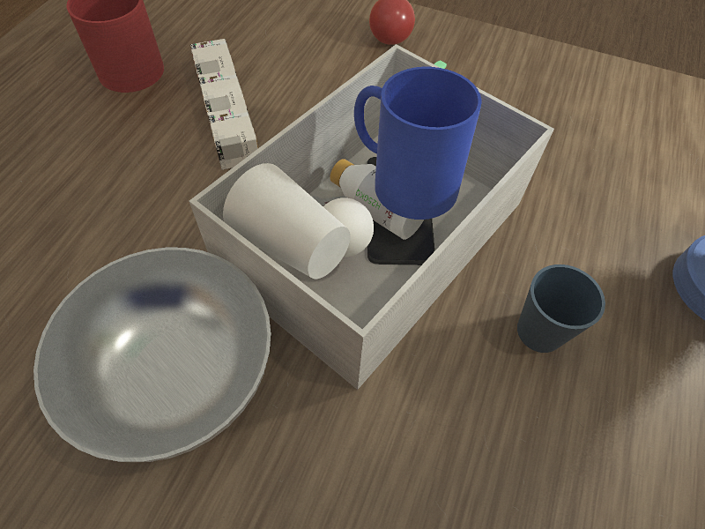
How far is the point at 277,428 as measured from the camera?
1.586 ft

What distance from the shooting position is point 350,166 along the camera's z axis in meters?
0.590

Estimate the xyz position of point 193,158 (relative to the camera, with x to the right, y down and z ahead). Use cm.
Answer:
(-19.7, -13.1, 65.6)

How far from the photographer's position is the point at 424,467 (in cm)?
46.9

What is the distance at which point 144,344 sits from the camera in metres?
0.519

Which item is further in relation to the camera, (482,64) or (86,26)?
(482,64)

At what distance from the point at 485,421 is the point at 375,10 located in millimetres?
569

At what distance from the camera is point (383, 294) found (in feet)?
1.828

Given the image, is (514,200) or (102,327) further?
(514,200)

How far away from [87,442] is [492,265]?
0.423 m

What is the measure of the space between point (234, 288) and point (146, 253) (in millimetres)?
88

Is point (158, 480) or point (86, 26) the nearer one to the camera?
point (158, 480)

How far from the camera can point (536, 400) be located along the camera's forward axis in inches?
19.85

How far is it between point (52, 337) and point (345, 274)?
28.0 centimetres

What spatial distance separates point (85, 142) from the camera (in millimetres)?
665

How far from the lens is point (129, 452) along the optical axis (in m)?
0.432

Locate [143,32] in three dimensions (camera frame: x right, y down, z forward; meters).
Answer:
(-0.265, -0.294, 0.671)
